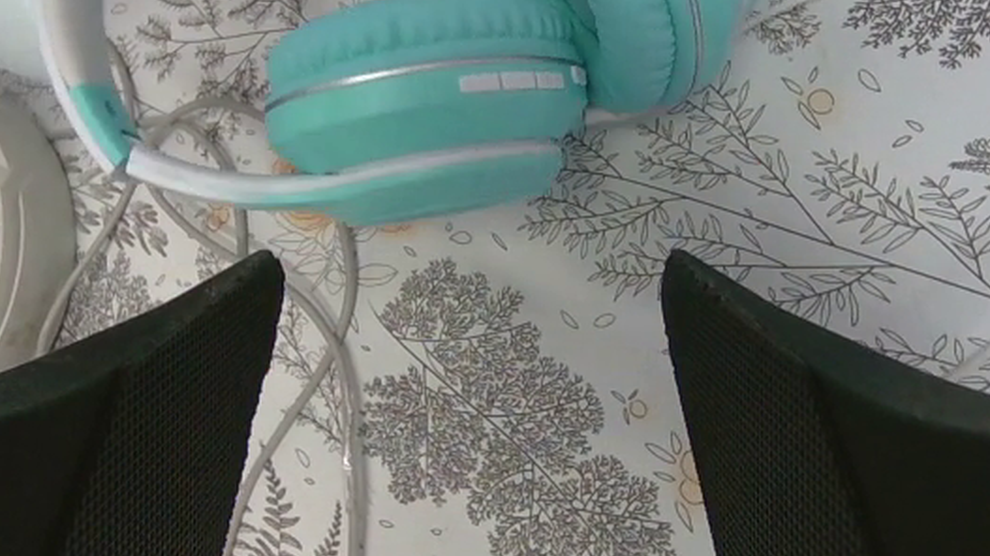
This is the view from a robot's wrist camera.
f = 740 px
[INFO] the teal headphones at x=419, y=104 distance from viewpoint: 16.8 cm
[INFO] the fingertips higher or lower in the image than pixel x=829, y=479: higher
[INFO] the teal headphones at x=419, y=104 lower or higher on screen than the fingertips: higher
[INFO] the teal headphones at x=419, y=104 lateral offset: 1.2 cm to the left
